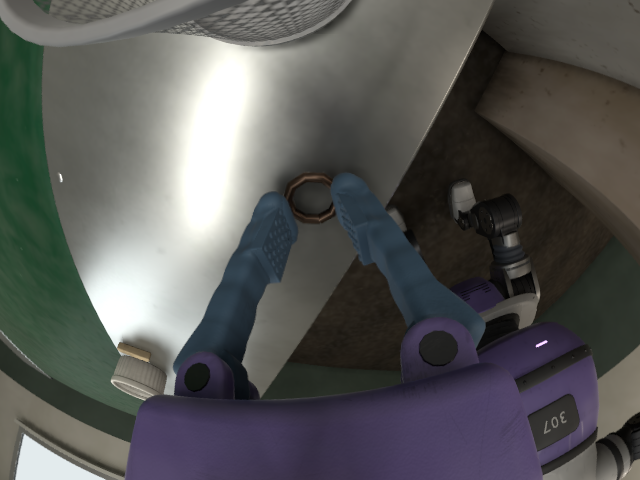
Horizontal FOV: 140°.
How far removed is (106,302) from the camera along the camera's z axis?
210 millimetres

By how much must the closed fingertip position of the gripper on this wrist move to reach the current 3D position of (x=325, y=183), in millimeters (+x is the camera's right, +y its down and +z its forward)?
(6, -12, -1)

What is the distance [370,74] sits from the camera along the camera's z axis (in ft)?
0.338

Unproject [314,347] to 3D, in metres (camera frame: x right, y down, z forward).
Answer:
(-0.040, 0.779, 1.793)

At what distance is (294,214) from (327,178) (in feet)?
0.092

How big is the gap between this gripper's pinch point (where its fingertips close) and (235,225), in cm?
5.3

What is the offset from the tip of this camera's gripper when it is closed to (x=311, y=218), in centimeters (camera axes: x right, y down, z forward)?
(-0.1, 0.5, 1.3)

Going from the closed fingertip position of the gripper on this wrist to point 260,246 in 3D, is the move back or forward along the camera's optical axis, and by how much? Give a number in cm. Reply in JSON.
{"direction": "back", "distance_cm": 3.3}

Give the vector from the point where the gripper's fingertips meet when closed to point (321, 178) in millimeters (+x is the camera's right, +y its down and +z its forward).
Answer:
(4, -14, -3)

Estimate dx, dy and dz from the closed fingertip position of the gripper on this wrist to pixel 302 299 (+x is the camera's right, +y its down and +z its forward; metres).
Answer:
(-0.010, 0.064, 0.069)

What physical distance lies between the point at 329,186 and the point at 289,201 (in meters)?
0.023

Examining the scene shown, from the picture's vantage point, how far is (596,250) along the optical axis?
1.336m

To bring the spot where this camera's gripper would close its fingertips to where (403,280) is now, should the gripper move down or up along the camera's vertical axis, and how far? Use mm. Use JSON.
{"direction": "down", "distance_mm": 29}

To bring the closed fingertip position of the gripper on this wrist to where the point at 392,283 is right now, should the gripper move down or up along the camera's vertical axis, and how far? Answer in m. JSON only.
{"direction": "down", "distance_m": 0.031}

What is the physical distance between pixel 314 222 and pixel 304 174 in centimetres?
3.0

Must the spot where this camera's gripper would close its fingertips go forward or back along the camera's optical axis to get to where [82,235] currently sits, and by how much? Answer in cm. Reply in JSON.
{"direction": "forward", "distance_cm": 1.8}

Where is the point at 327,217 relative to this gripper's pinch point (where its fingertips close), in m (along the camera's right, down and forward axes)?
(0.008, 0.004, 0.013)

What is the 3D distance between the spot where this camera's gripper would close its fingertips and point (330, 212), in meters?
0.015

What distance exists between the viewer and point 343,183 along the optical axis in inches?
4.56

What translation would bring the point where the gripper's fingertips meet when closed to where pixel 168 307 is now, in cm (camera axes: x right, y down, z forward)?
(-13.7, 8.0, 7.6)
